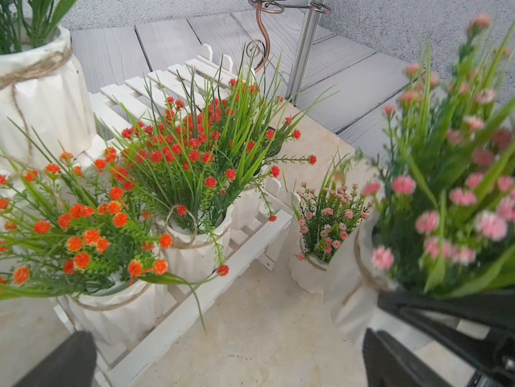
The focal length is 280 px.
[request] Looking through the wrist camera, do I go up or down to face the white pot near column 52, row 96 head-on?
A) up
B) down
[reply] A)
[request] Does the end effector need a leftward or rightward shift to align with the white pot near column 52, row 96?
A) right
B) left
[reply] B)
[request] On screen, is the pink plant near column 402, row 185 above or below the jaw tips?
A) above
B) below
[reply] A)
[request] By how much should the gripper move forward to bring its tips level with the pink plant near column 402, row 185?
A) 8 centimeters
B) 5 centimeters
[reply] A)
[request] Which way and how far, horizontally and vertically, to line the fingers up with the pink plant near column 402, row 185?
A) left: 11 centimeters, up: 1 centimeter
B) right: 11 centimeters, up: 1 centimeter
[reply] B)
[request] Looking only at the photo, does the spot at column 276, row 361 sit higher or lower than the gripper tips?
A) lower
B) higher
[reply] A)
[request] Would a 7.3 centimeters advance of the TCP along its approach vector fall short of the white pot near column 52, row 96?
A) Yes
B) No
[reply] A)
